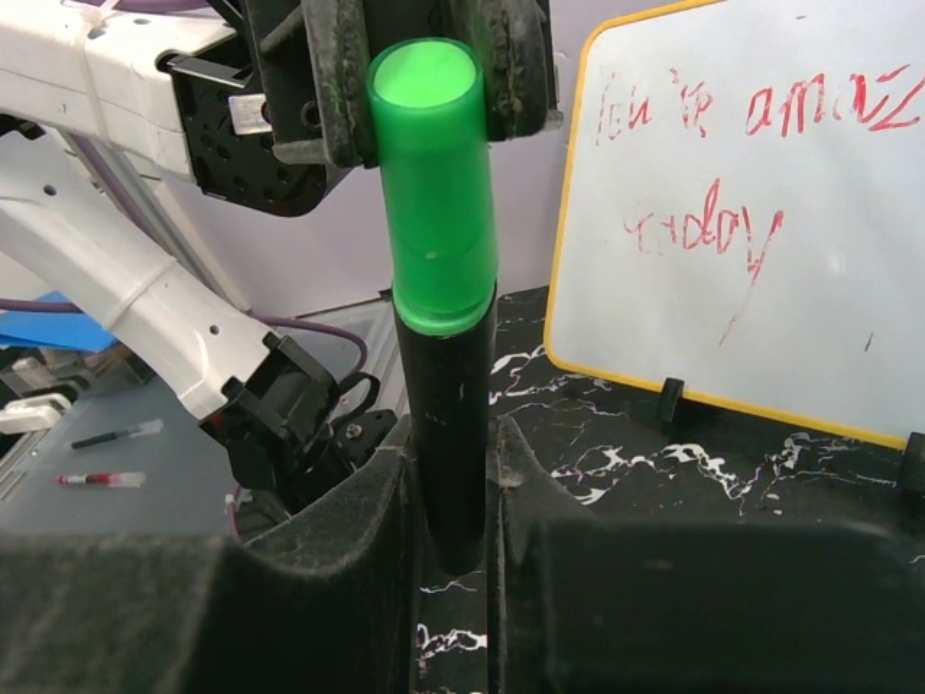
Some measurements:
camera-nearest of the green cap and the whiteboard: The green cap.
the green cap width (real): 1.4 centimetres.
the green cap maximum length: 3.9 centimetres.
